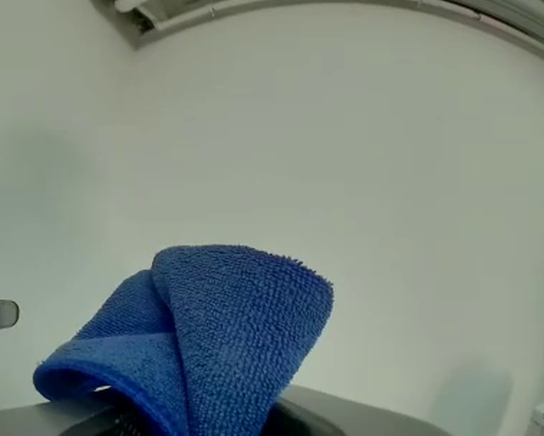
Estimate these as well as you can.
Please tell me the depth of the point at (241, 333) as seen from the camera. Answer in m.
~0.06 m
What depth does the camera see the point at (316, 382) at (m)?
~0.61 m
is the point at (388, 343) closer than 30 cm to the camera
No
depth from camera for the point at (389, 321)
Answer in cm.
~67 cm
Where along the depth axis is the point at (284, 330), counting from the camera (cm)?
~7 cm
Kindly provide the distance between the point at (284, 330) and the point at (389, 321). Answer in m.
~0.78 m
